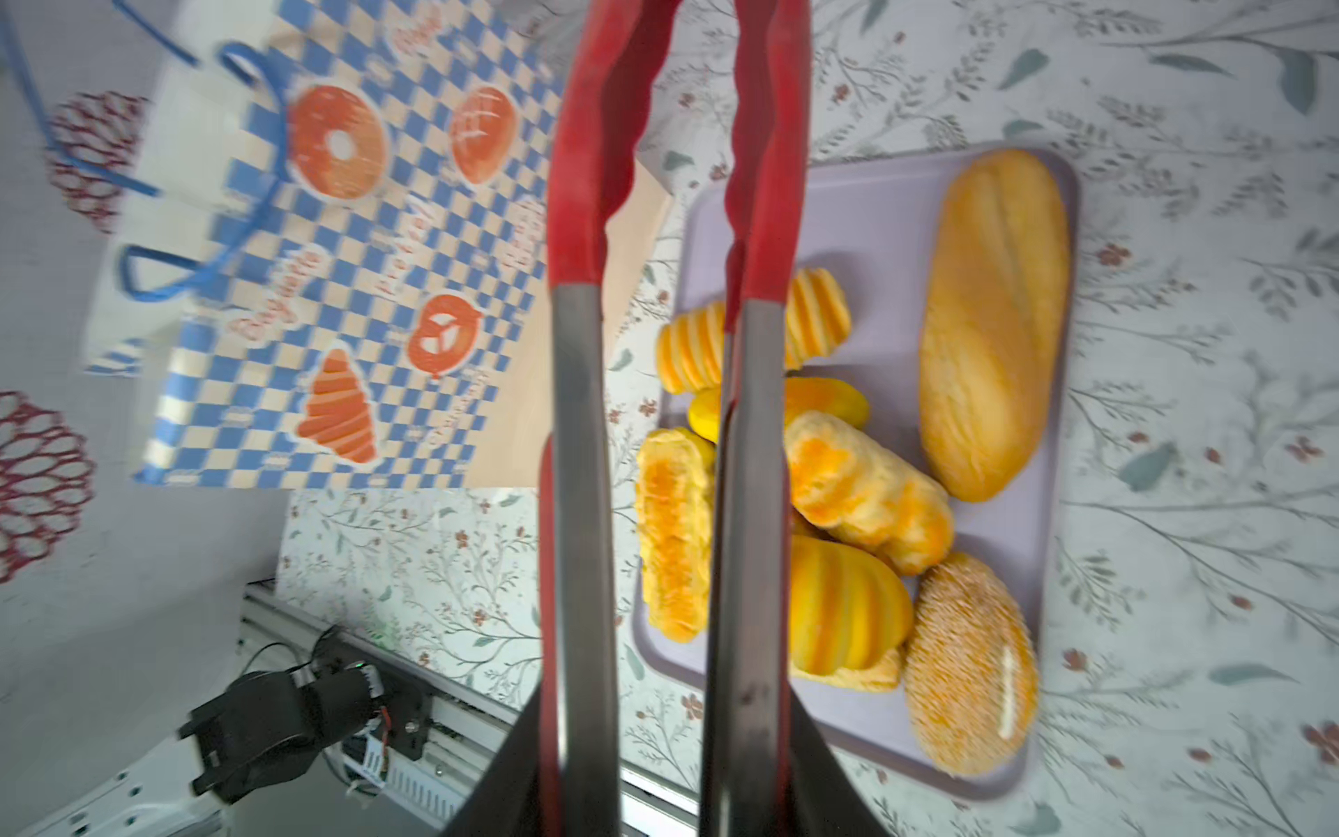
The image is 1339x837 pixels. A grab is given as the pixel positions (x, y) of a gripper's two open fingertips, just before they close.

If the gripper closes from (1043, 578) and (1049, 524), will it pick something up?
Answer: No

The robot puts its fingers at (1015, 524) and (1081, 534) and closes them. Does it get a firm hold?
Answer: Yes

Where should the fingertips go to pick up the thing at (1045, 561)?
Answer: [[1018, 545], [1075, 557]]

